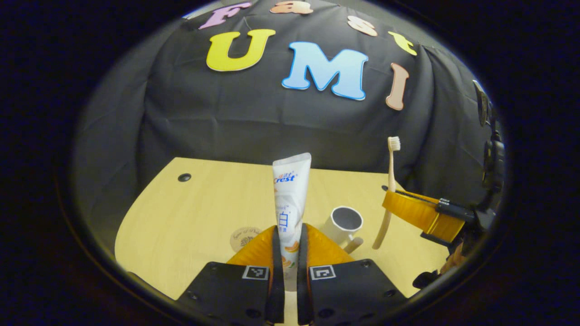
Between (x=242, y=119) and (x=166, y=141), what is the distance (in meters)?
0.536

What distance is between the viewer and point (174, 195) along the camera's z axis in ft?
1.213

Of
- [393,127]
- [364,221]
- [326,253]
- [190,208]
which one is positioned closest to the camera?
[326,253]

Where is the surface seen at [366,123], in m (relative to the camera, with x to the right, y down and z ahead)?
(0.425, -0.274, 0.690)

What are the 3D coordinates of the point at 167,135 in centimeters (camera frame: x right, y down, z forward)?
(-74.7, -21.7, 62.9)

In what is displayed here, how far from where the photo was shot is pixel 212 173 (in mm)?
557

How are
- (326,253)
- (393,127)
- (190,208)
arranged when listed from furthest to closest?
(393,127) > (190,208) > (326,253)

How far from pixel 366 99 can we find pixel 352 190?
54.1 cm

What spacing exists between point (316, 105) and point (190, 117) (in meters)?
0.669

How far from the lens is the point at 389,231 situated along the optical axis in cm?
38.1

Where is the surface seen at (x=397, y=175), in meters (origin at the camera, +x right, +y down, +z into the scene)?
(0.830, 0.079, 0.899)

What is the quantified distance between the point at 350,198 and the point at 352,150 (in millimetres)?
365

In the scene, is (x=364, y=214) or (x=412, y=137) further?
(x=412, y=137)

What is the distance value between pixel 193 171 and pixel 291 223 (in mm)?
599

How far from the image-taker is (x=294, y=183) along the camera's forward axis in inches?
4.44

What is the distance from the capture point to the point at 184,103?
557mm

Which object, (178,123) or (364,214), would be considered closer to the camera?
(364,214)

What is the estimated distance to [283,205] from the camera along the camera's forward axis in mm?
111

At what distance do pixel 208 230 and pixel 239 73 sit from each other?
739 millimetres

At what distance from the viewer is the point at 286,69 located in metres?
0.543

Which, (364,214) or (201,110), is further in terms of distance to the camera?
(201,110)

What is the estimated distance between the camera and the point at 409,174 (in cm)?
86.1

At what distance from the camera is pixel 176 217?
0.300 metres
